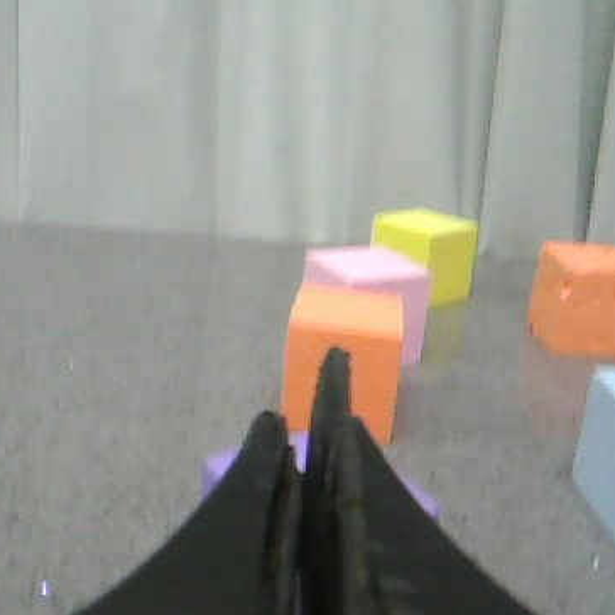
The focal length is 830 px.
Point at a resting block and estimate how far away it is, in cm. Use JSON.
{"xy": [592, 288], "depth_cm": 56.1}
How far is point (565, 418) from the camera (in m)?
0.480
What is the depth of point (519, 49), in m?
0.746
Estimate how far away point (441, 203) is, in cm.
80.3
